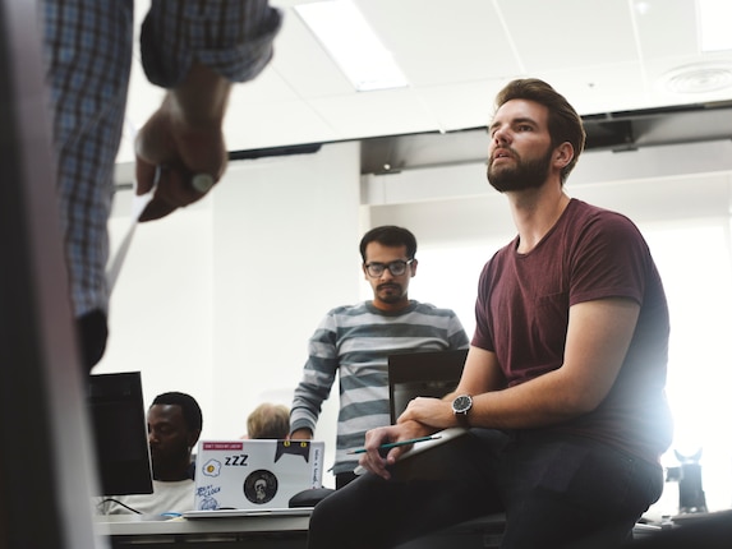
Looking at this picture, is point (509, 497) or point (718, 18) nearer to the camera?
point (509, 497)

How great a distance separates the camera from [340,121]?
20.7ft

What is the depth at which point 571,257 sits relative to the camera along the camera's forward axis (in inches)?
54.2

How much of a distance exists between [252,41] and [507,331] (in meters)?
0.94

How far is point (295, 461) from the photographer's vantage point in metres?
2.25

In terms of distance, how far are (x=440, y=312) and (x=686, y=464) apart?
93.8 inches

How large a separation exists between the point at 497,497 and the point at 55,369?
110 cm

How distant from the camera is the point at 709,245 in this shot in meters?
6.56

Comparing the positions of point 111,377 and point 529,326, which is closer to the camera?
point 529,326

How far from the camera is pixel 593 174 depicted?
666cm

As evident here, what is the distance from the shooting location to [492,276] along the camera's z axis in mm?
1569

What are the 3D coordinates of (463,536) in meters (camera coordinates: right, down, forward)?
(0.15, 0.42, 1.53)

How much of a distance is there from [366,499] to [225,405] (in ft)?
18.3

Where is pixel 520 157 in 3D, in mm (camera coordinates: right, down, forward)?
(244, -185, 1530)

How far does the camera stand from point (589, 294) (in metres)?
1.30

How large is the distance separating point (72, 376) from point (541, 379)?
1.08 m

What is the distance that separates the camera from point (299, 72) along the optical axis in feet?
17.9

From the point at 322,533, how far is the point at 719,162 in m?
5.83

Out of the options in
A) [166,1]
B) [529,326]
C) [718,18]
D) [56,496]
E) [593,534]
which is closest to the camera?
[56,496]

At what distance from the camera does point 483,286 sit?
1593 mm

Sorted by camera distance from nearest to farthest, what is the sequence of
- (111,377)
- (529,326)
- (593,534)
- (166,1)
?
(166,1) → (593,534) → (529,326) → (111,377)

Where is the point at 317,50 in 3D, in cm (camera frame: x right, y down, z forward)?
(-26, -120, 518)

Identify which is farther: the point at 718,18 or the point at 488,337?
the point at 718,18
